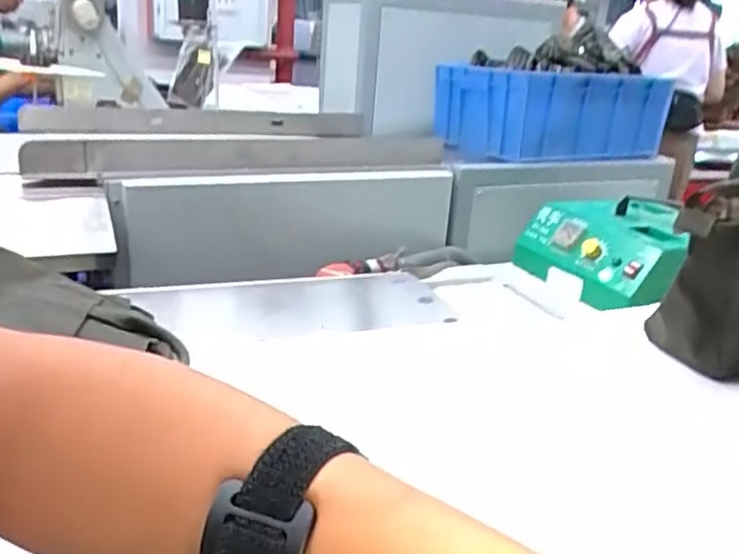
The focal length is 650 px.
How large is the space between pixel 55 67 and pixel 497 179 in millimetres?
1312

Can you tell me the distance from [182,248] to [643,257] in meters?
0.820

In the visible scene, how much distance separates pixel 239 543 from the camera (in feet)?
0.689

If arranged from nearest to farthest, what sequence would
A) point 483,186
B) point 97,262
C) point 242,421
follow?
point 242,421, point 97,262, point 483,186

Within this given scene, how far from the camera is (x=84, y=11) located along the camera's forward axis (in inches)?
73.35

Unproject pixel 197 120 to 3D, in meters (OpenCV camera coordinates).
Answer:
(-0.413, -0.376, 1.566)

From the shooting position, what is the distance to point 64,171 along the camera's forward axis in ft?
3.467

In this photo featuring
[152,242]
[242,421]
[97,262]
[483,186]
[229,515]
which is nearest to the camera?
[229,515]

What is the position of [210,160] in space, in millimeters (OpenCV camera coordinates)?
(-285, -209, 1167)

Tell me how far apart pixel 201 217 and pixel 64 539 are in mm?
969

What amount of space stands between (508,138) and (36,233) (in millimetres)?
1034

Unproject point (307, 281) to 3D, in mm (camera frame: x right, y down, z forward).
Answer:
(-89, 7, 933)

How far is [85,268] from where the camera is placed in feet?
3.498

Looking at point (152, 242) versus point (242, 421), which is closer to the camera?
point (242, 421)

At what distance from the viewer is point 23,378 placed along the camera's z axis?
0.248 meters

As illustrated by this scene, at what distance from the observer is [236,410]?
24.2 centimetres

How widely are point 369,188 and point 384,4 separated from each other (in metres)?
0.894

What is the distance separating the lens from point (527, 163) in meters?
1.531

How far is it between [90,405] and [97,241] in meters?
0.896

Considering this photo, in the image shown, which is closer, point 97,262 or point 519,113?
point 97,262

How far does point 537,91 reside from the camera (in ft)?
4.939

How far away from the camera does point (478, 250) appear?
1.559 m

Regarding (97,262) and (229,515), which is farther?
(97,262)
